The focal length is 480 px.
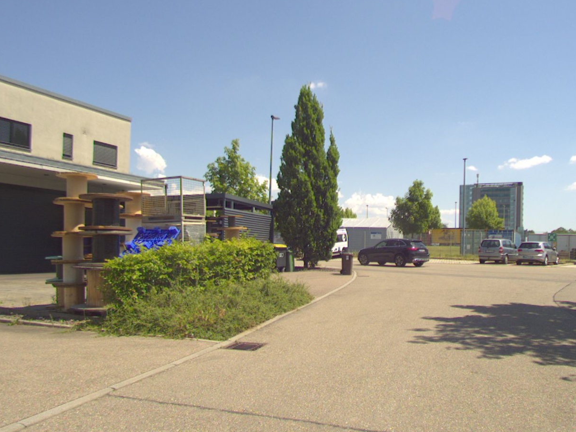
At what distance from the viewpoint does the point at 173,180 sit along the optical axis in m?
10.8

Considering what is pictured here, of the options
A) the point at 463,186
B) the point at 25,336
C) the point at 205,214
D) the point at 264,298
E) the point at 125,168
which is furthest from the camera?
the point at 463,186

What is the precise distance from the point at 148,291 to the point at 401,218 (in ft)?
98.0

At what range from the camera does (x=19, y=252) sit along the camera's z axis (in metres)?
24.4

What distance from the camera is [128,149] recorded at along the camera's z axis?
29.9m

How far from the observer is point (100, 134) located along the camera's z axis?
92.7ft

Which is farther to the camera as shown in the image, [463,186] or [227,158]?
[463,186]

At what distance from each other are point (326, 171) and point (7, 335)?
1750 centimetres

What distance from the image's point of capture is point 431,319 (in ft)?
29.1

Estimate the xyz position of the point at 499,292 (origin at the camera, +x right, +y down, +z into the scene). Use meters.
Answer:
(6.24, 2.19, 13.56)

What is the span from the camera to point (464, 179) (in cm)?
3641

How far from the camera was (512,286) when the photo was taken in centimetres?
1538

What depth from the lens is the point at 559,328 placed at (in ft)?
25.2

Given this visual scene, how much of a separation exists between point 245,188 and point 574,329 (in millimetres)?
23714

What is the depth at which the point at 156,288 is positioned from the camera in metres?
8.84

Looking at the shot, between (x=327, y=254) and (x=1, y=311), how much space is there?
53.4 ft

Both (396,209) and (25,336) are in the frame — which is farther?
(396,209)

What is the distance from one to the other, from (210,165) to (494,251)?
18.8 meters

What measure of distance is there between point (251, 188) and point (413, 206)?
1320cm

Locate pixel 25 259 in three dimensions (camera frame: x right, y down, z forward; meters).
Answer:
(-13.14, 2.13, 24.71)

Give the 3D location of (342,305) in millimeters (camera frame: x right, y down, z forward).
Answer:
(1315, 2090, 11285)

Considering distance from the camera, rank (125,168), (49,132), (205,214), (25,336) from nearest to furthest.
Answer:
(25,336) → (205,214) → (49,132) → (125,168)

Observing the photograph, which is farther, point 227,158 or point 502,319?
point 227,158
